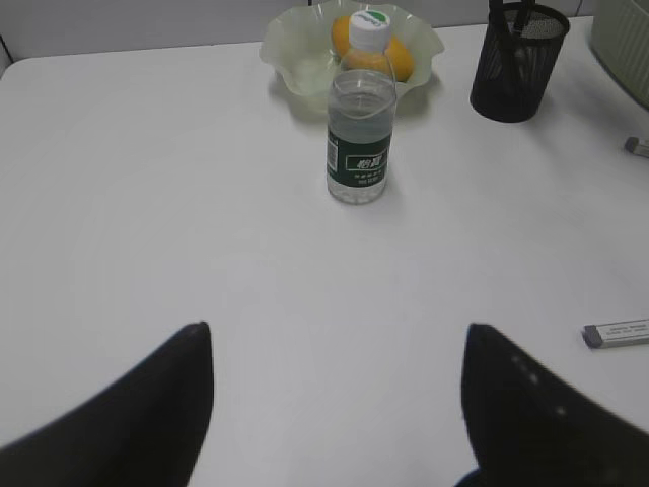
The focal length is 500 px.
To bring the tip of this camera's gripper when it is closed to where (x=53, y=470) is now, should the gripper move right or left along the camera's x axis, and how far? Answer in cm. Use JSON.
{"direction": "left", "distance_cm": 3.7}

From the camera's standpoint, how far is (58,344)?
380mm

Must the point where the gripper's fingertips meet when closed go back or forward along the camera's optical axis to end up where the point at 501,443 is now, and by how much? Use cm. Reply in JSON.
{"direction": "back", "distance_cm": 2.3}

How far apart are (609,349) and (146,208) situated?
412mm

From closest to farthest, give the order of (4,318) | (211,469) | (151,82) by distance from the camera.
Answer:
(211,469)
(4,318)
(151,82)

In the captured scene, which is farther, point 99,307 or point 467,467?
point 99,307

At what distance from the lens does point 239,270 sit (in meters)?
0.428

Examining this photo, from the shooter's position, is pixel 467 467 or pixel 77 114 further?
pixel 77 114

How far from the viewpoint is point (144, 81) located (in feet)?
2.014

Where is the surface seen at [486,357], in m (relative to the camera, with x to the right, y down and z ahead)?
(0.033, 0.027, 0.102)

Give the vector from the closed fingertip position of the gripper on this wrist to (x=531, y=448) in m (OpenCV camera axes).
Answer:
(0.032, 0.001, -0.037)

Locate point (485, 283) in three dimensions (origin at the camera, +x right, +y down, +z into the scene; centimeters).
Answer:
(13.5, 4.8, 42.2)

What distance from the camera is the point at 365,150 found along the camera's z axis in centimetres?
43.0

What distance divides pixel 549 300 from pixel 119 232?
0.376 m

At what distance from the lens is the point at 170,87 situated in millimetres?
605

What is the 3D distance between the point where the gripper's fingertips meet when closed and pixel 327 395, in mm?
251

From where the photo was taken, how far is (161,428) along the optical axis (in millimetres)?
90

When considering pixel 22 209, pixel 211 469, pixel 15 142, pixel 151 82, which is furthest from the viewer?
pixel 151 82

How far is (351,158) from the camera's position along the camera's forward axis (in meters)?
0.438

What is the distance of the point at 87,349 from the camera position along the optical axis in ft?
1.240

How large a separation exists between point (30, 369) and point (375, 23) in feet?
1.172

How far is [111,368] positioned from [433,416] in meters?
0.234

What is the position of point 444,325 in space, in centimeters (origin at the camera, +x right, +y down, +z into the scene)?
(9.5, 7.8, 39.5)

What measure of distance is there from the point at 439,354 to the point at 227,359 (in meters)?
0.159

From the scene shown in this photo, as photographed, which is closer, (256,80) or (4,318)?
(4,318)

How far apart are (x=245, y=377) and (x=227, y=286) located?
8.3 centimetres

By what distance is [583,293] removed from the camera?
0.416 metres
